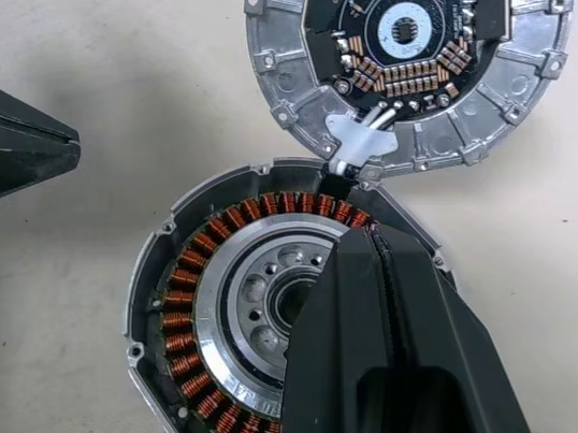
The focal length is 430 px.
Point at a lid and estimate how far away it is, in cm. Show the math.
Location: (403, 52)
Edges: (251, 58), (566, 58)
Size in the image = 566 - 251 = 315 px
Real size ≈ 9.2 cm
Depth = focal length · real size / size in the image = 430 · 9.2 / 315 = 12.6 cm
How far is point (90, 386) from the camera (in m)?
0.124
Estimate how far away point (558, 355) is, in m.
0.156
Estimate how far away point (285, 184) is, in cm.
14.4
